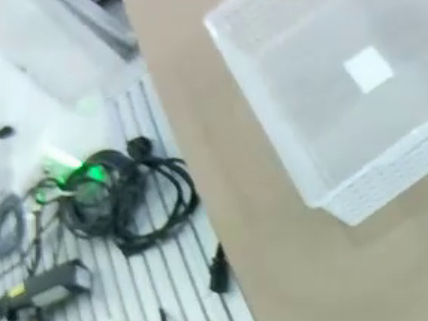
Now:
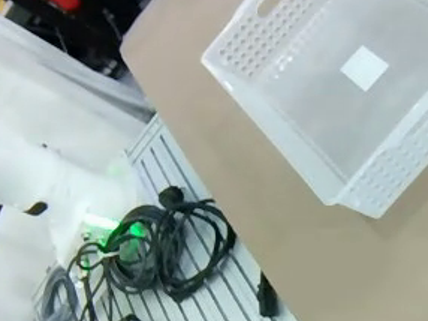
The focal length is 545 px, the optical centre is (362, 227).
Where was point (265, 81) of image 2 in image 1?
[264, 57]
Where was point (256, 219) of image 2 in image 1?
[228, 197]
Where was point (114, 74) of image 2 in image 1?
[103, 2]
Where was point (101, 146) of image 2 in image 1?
[75, 73]
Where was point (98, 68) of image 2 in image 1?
out of view
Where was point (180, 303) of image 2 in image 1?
[128, 258]
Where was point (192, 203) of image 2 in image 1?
[159, 158]
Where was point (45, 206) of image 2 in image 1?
[11, 131]
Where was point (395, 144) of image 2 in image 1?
[391, 162]
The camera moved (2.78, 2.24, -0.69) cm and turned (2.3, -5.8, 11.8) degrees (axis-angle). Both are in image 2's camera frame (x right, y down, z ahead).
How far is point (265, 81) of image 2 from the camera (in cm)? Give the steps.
Same point in image 1: (264, 57)
Lens distortion: too large to triangulate
Depth ≈ 61.2 cm
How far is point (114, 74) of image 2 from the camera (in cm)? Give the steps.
Same point in image 1: (103, 2)
Lens distortion: too large to triangulate
Depth ≈ 239.1 cm
